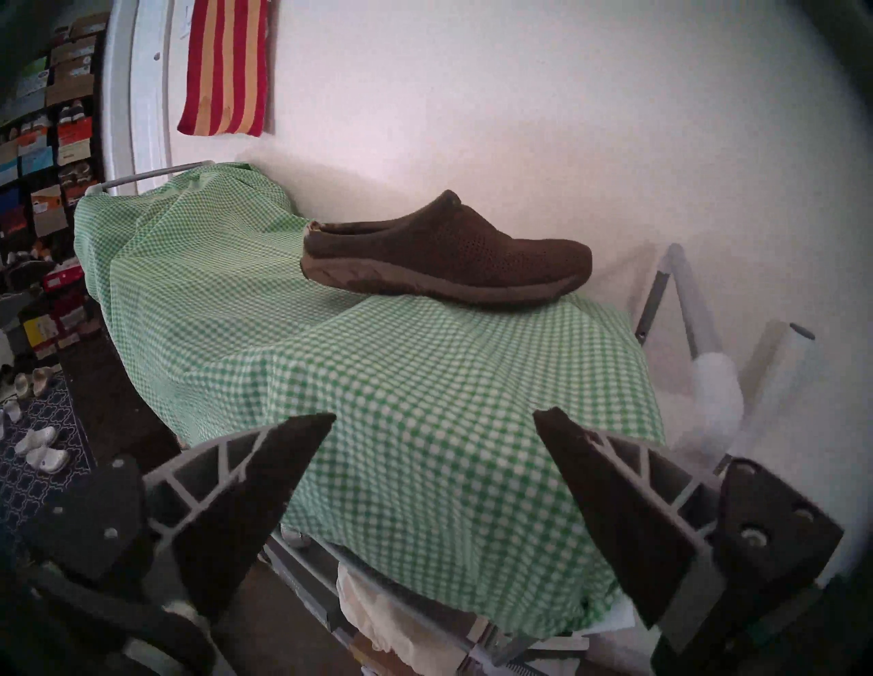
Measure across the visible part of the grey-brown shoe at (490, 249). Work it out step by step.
Real size ≈ 24.4 cm
Edges: (307, 231), (591, 260)
Apparent size = √((591 − 307)² + (260 − 231)²) = 285 px
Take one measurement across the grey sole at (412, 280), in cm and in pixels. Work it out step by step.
Real size ≈ 22.7 cm
Edges: (302, 272), (567, 293)
Apparent size = √((567 − 302)² + (293 − 272)²) = 266 px
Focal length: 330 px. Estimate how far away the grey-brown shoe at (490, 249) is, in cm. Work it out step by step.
Depth = focal length × real size ÷ apparent size = 330 × 24.4 ÷ 285 = 28.3 cm
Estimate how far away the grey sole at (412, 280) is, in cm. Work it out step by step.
Depth = focal length × real size ÷ apparent size = 330 × 22.7 ÷ 266 = 28.2 cm
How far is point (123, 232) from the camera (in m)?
0.404
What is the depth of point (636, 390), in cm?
16.6
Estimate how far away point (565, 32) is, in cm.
29.2
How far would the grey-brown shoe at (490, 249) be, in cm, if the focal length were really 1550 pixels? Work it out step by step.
Depth = focal length × real size ÷ apparent size = 1550 × 24.4 ÷ 285 = 132.7 cm
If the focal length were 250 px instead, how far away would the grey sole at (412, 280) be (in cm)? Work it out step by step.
Depth = focal length × real size ÷ apparent size = 250 × 22.7 ÷ 266 = 21.3 cm
